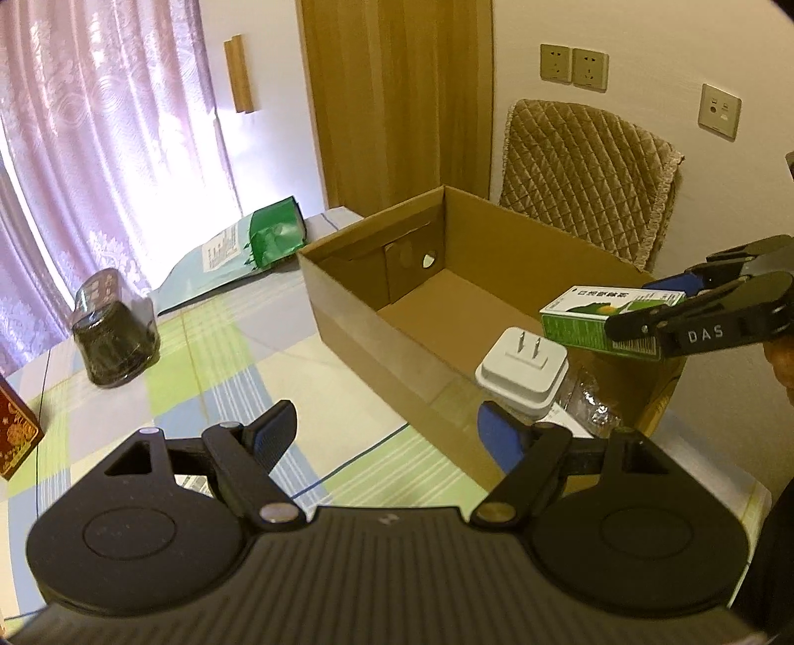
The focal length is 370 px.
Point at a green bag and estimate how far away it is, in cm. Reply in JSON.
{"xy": [272, 233], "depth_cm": 52.3}
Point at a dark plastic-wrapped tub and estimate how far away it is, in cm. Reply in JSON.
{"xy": [113, 342], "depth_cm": 38.0}
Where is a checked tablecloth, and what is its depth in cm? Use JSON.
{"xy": [223, 366], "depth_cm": 41.4}
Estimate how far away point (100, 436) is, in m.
0.33
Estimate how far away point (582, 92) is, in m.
0.61
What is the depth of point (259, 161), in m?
0.94
